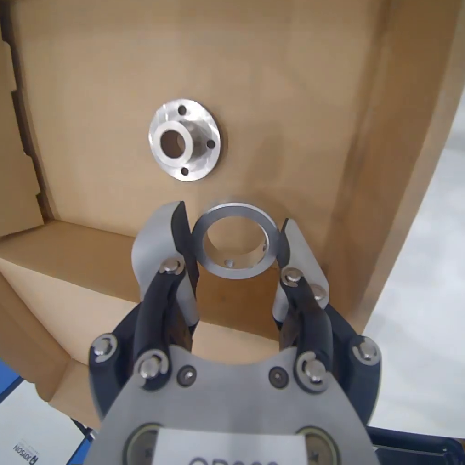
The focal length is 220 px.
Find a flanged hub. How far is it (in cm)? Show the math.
Pixel: (188, 160)
Edges: (170, 101), (199, 179)
Span in the image = sqrt((199 - 170)^2 + (179 - 101)^2) = 83 px
Actual span: about 5.7 cm
Depth = focal length * actual span / span in the image = 220 * 5.7 / 83 = 15.1 cm
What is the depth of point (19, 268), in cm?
18.6
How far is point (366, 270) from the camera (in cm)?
10.3
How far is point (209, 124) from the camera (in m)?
0.151
